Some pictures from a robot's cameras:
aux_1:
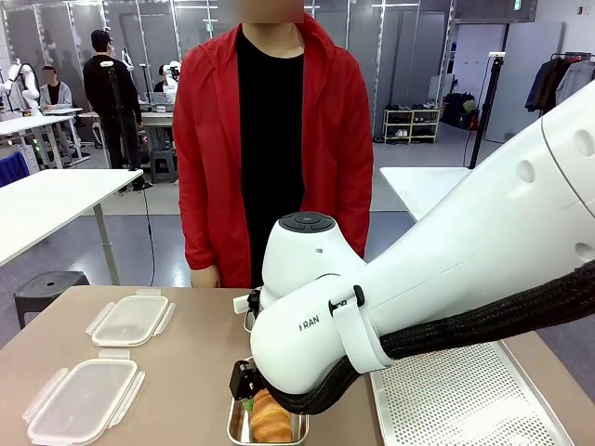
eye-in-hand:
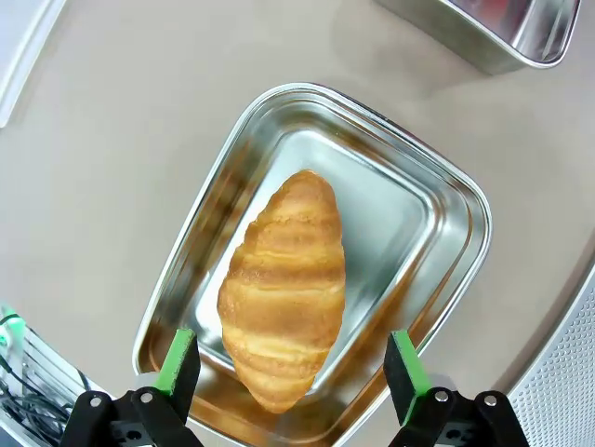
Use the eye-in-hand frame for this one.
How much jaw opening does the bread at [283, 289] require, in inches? approx. 2.5 inches
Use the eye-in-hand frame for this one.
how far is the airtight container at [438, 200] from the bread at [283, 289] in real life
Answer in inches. approx. 3.9 inches
